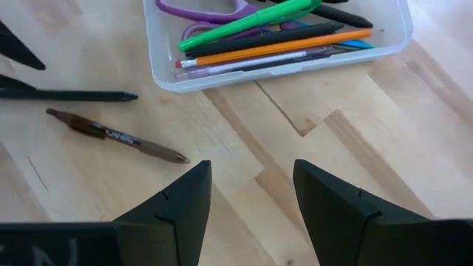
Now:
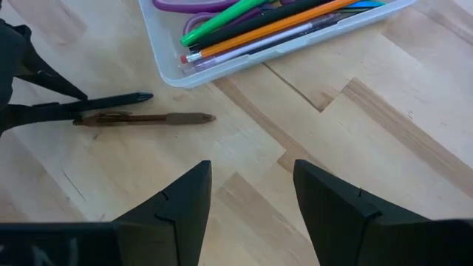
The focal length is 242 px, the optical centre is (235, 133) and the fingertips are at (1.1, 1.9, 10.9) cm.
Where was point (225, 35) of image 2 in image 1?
[222, 47]
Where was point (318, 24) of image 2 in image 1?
[312, 54]
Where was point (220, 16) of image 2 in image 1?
[221, 29]
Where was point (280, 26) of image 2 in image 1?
[276, 49]
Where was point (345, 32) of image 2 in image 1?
[336, 66]
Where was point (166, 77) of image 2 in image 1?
[157, 78]
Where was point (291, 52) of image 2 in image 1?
[283, 75]
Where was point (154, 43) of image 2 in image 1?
[151, 42]
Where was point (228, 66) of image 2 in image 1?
[221, 79]
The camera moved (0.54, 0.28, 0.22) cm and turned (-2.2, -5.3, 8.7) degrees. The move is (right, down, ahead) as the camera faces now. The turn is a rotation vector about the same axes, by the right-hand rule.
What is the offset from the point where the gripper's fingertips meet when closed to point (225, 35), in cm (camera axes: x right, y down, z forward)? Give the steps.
In image 1: (222, 47)
Lens distortion: small
Without the rotation = (222, 47) rotated by (2.2, 5.3, -8.7) degrees = (231, 38)
Shift in x = 231 − 225 = 6 px, too small to triangulate
Estimated depth ≈ 21.4 cm
Right of the camera = (x − centre x) × depth ÷ focal length = (225 − 235) × 21.4 ÷ 242 = -0.9 cm
Down from the camera = (y − centre y) × depth ÷ focal length = (35 − 133) × 21.4 ÷ 242 = -8.7 cm
Offset = (right, down, depth) − fingertips = (-0.9, -8.7, 21.4) − (1.1, 1.9, 10.9) = (-2.0, -10.6, 10.5) cm
Between the fingers? no
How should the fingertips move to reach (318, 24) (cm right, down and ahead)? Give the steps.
In image 1: (312, 54)
Lens distortion: small
Without the rotation = (312, 54) rotated by (2.2, 5.3, -8.7) degrees = (324, 28)
Shift in x = 324 − 318 = 6 px, too small to triangulate
Estimated depth ≈ 21.2 cm
Right of the camera = (x − centre x) × depth ÷ focal length = (318 − 235) × 21.2 ÷ 242 = 7.3 cm
Down from the camera = (y − centre y) × depth ÷ focal length = (24 − 133) × 21.2 ÷ 242 = -9.5 cm
Offset = (right, down, depth) − fingertips = (7.3, -9.5, 21.2) − (1.1, 1.9, 10.9) = (6.2, -11.4, 10.3) cm
Between the fingers? no
